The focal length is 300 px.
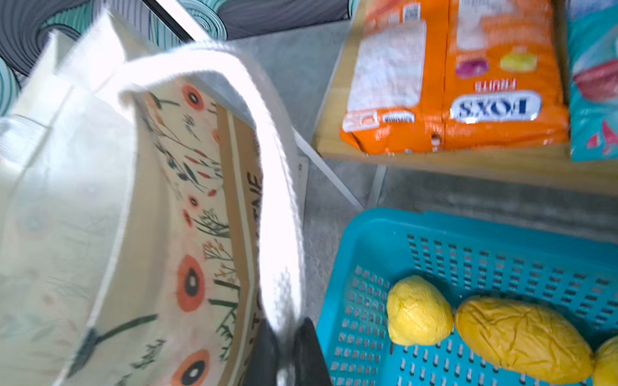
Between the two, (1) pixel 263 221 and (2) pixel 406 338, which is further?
(2) pixel 406 338

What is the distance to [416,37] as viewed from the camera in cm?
20.9

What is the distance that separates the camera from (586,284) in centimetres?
21.7

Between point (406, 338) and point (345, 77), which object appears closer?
point (345, 77)

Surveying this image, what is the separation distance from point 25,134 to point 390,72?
295 millimetres

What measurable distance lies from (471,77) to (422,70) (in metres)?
0.031

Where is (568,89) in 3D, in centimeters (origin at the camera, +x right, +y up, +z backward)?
(14.3, 5.5, -17.4)

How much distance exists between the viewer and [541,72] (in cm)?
17.2

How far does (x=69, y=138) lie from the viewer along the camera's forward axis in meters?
0.217

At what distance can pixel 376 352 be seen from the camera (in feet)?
1.005

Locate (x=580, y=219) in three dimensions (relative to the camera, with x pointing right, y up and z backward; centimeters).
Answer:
(24.3, -2.0, -29.3)

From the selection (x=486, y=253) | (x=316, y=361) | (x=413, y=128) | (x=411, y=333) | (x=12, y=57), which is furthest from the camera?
(x=12, y=57)

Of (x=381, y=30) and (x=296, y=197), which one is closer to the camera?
(x=296, y=197)

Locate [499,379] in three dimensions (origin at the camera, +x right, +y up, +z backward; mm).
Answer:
(158, -146, -280)

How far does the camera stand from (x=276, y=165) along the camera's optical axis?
0.081 meters

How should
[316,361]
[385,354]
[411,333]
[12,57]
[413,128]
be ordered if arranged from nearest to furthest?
[316,361]
[413,128]
[411,333]
[385,354]
[12,57]

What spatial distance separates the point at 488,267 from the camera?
253mm

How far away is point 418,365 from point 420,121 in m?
0.226

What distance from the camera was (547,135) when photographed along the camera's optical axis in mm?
174

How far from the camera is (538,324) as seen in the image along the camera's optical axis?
23.9 cm

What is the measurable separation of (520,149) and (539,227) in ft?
0.539

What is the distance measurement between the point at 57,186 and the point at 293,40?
0.480m

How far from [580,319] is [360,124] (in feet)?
0.718
